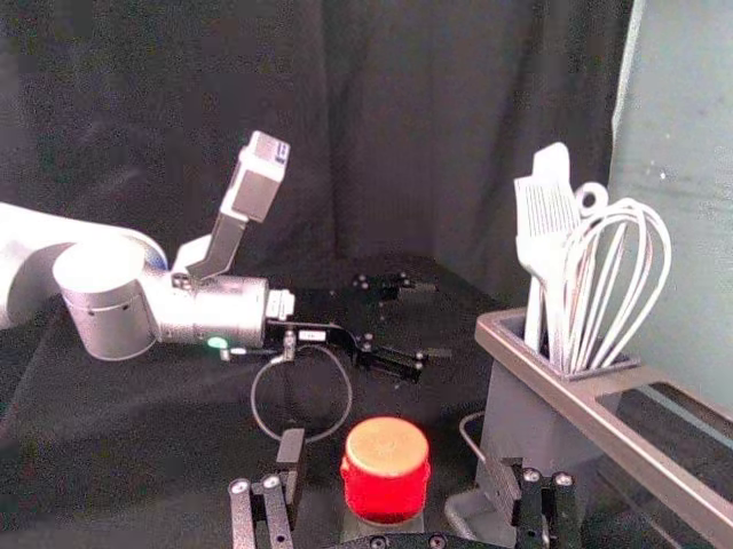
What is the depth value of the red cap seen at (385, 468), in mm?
Around 144 millimetres.

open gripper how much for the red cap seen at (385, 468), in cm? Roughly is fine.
Around 3 centimetres.

